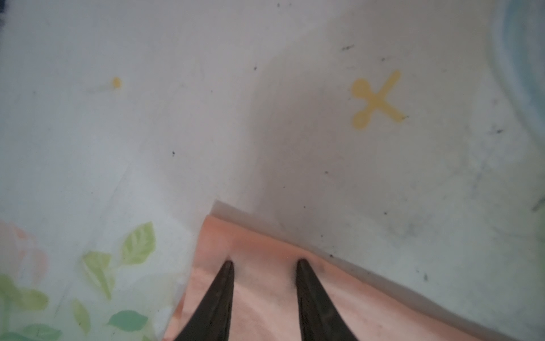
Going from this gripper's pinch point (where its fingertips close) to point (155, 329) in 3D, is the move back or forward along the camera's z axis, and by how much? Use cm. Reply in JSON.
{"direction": "forward", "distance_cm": 2.4}

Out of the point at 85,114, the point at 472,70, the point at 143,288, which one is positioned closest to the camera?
the point at 472,70

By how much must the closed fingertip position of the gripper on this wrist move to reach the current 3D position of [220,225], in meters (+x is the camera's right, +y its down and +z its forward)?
(-0.022, -0.022, 0.002)

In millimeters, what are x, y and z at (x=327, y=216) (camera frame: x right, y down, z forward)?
(29, 23, 90)

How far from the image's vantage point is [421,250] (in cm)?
8.8

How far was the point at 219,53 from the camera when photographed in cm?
7.9

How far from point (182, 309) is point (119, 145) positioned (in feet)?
0.30

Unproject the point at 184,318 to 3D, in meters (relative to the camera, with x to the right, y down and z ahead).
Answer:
(-0.046, 0.083, 0.110)

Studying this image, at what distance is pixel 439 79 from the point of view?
0.238 feet

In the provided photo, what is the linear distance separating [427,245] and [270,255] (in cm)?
7.3

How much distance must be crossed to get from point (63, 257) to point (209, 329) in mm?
116

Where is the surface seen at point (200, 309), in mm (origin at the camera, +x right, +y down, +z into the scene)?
(-22, 46, 66)

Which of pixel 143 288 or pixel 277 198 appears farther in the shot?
pixel 143 288

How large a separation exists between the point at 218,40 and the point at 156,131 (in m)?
0.05

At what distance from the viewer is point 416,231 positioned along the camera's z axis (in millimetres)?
86

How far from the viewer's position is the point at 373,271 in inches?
3.67

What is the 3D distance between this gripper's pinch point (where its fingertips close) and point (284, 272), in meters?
0.01

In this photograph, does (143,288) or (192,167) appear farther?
(143,288)

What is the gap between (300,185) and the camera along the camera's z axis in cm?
8.8

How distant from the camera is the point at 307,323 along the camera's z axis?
0.08 meters

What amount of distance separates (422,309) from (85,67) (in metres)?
0.19

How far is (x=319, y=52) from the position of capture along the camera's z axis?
75 millimetres

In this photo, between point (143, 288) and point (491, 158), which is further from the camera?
point (143, 288)

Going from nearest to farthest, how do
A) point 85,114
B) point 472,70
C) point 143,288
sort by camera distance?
1. point 472,70
2. point 85,114
3. point 143,288

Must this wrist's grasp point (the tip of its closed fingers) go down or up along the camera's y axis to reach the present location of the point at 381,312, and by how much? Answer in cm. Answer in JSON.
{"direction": "down", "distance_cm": 1.8}

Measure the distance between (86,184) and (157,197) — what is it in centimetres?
4.0

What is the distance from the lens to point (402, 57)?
0.237ft
